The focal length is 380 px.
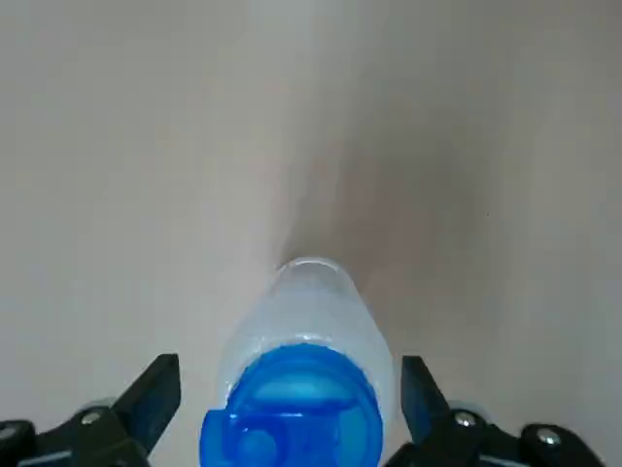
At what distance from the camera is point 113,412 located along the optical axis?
101mm

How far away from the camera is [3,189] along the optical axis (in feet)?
1.227

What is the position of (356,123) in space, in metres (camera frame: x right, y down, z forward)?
(0.043, -0.115, 0.374)

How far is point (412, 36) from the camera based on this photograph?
370mm

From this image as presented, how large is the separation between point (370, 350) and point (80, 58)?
1.300 ft

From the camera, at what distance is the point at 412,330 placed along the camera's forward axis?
0.382 metres

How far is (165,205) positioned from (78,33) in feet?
0.622

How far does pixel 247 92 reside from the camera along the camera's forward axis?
0.372m

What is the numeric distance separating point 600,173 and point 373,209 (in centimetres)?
23.2

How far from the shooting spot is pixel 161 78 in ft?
1.217

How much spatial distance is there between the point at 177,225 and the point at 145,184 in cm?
5.2

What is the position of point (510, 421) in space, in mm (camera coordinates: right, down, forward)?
(205, 189, 386)

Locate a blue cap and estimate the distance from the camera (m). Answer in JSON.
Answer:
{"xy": [293, 410], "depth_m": 0.133}

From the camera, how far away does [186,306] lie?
1.245ft

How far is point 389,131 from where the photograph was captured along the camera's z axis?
1.227ft
